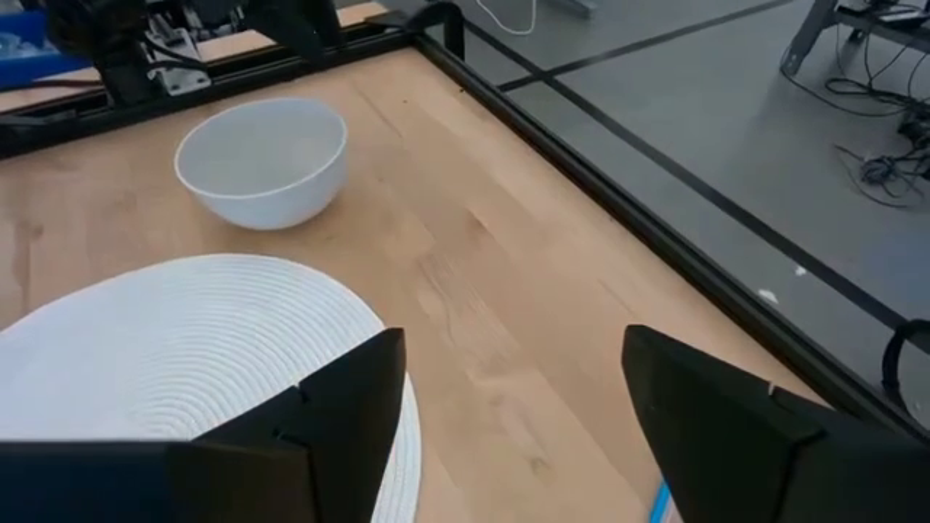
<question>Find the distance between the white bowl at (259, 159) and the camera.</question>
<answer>Its depth is about 484 mm.</answer>
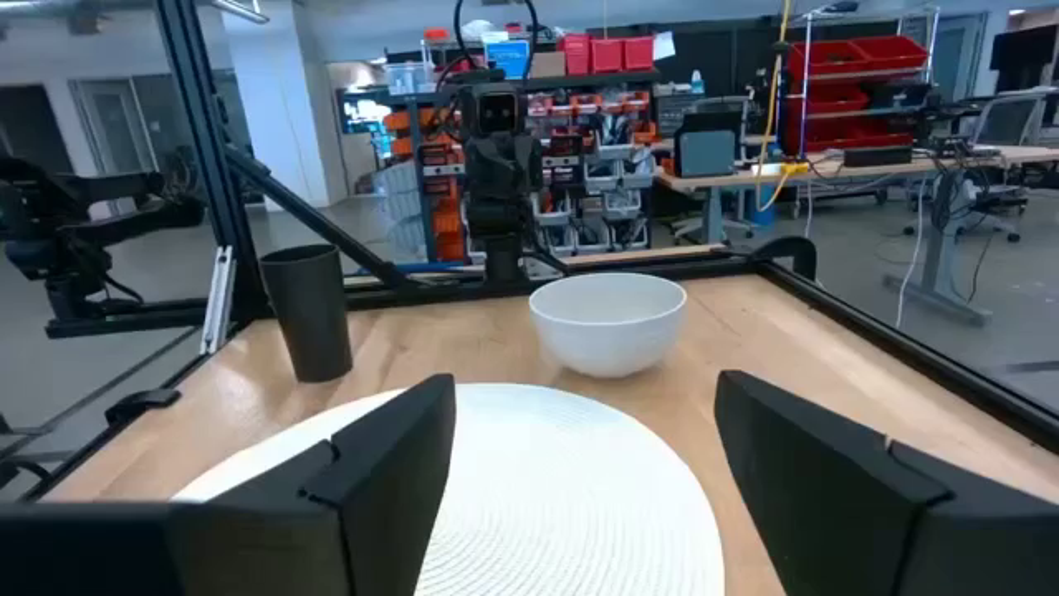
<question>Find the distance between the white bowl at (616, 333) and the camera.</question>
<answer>Its depth is about 447 mm.</answer>
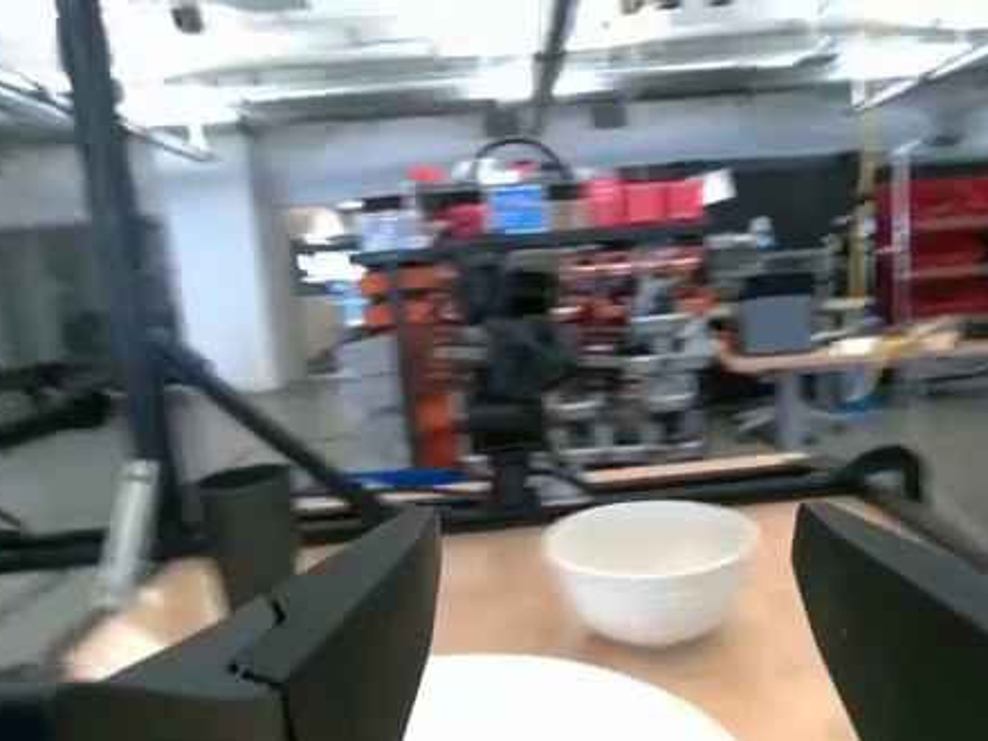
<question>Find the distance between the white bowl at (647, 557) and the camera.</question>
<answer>Its depth is about 582 mm.</answer>
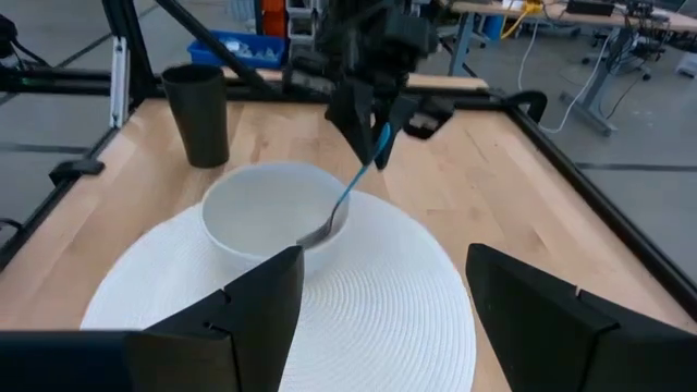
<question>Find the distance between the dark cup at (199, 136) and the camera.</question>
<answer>Its depth is about 471 mm.</answer>
